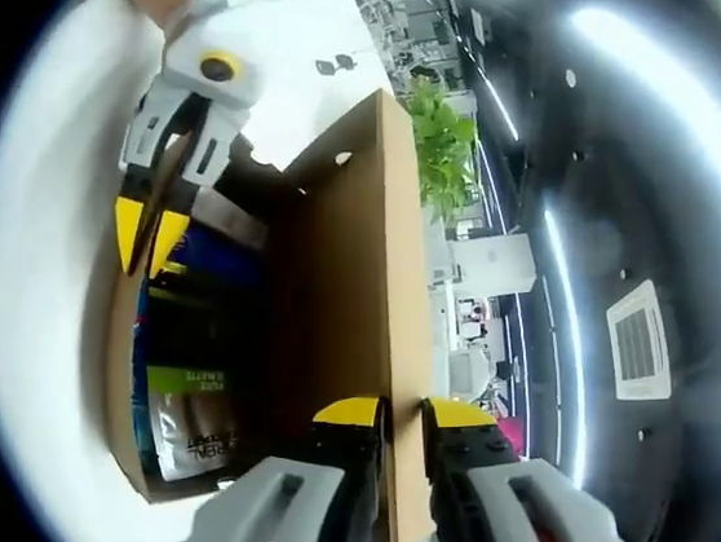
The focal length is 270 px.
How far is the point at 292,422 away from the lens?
212 mm

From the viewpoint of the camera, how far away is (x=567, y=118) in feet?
7.365

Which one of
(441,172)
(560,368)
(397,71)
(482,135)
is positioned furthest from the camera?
(482,135)

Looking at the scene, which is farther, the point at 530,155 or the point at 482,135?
the point at 482,135

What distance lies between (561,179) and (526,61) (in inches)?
79.92

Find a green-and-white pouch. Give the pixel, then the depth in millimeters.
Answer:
(189,417), 158 millimeters

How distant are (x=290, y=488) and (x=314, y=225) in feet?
0.706

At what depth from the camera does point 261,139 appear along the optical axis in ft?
1.219

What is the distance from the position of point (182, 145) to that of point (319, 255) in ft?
0.491

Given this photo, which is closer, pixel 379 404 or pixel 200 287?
pixel 379 404

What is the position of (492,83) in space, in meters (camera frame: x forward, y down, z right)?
(4.176, -3.980, 2.609)

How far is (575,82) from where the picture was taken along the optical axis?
1.637m

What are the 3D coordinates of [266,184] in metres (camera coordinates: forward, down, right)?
(0.277, -0.095, -0.105)

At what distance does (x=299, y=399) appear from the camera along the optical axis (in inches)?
8.23

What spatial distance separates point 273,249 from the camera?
0.290 metres

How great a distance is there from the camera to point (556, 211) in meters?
3.292

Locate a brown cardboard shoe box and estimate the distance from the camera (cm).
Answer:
(348, 324), 18.1 cm

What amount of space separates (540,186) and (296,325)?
15.774 feet

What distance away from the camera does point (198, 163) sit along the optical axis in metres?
0.155
